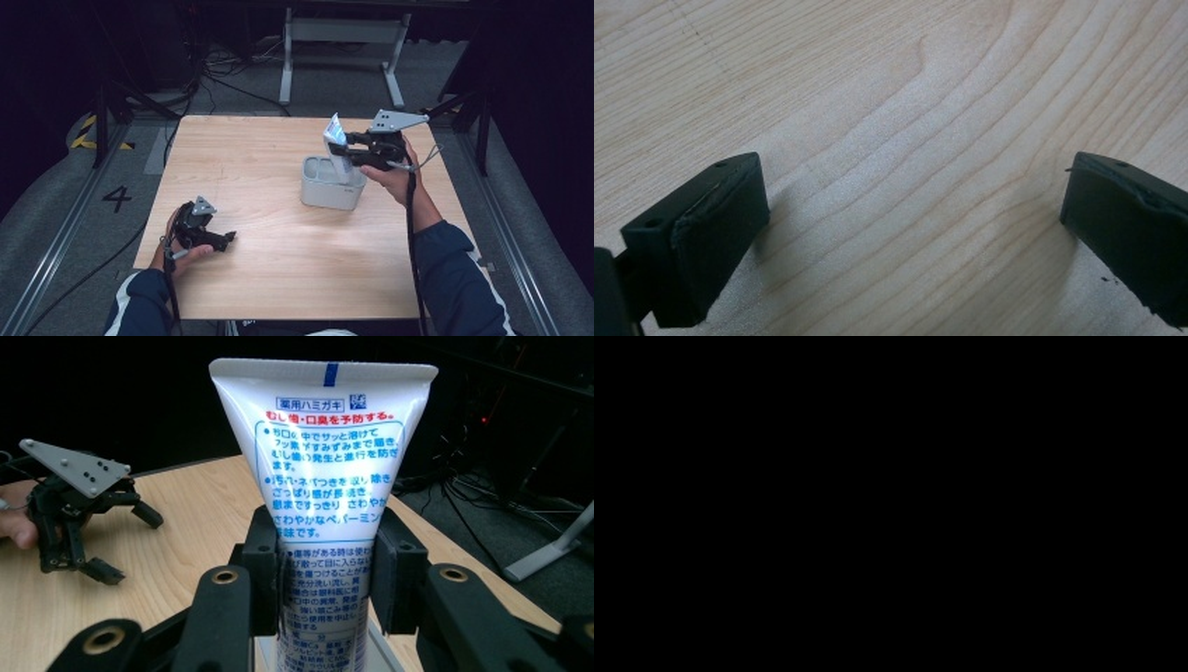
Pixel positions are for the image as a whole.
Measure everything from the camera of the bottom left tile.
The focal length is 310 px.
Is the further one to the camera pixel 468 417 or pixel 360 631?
pixel 468 417

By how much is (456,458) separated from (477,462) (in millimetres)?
252

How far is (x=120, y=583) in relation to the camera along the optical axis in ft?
1.138

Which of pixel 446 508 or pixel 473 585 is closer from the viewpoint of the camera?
pixel 473 585

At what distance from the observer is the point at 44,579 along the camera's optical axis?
34.3 cm

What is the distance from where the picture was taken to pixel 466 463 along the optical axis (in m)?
1.813

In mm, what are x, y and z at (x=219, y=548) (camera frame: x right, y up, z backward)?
(-102, -58, -401)

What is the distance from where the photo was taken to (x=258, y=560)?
0.071 metres

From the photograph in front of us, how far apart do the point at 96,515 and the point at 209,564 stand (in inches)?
7.50

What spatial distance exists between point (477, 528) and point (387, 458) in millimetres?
1700

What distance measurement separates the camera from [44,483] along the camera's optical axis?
0.984ft

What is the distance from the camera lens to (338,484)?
7.9cm

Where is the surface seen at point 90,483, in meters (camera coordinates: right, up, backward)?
(-0.201, 0.020, -0.295)

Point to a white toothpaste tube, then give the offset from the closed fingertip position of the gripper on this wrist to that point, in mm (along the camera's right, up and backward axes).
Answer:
[329, 477], offset (0, 13, 34)

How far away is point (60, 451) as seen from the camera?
282 mm

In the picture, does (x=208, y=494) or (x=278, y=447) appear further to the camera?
(x=208, y=494)

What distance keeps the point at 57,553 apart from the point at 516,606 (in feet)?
1.689

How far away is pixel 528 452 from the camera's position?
5.094ft
